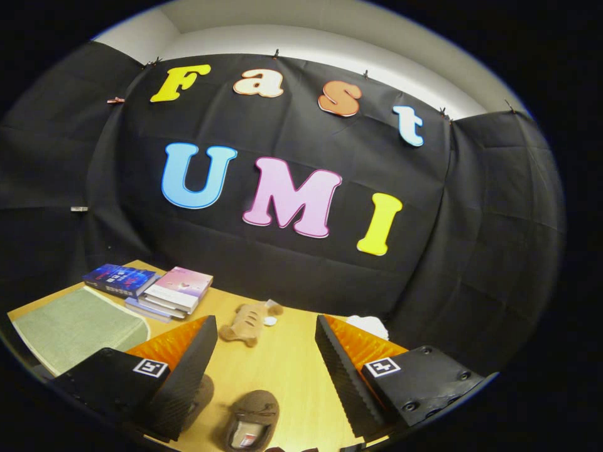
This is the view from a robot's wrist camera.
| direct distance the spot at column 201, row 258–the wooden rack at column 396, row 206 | not found |
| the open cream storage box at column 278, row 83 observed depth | open cream storage box not visible |
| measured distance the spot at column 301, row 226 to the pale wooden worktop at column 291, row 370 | 0.62 meters |
